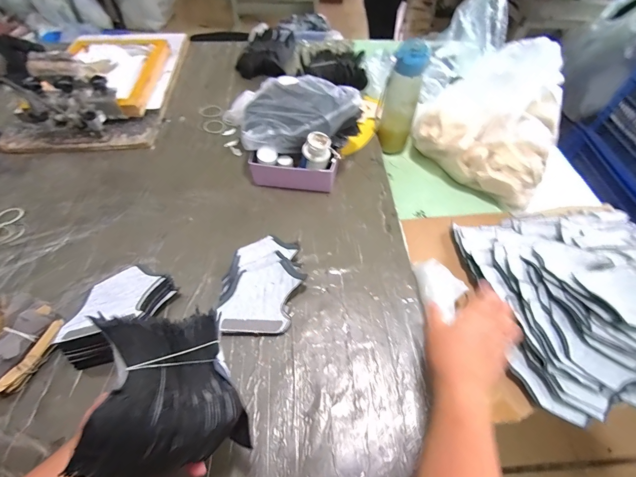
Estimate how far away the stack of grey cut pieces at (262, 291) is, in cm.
50.0
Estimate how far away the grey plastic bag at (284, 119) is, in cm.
60.5
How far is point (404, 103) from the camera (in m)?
0.67
